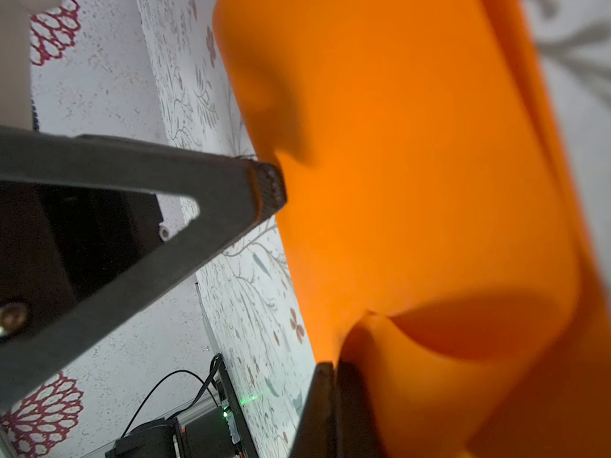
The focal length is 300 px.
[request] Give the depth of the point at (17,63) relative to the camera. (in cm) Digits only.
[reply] 11.2
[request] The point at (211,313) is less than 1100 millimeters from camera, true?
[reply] Yes
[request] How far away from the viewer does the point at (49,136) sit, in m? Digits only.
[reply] 0.075
